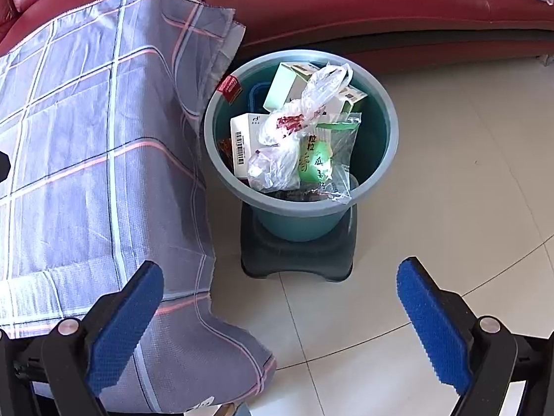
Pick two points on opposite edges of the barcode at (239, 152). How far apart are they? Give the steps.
Real span ≈ 3.9 cm
Edge pixels: (238, 131), (240, 165)
Apparent span = √((240 − 238)² + (165 − 131)²) = 34 px
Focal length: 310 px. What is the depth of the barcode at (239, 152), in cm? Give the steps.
Depth = focal length × real span / apparent span = 310 × 3.9 / 34 = 35.6 cm
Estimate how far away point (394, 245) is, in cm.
72.2
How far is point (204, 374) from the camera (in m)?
0.243
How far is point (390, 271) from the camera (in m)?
0.695
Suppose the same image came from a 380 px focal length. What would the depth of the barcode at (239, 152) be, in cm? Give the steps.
Depth = focal length × real span / apparent span = 380 × 3.9 / 34 = 43.6 cm
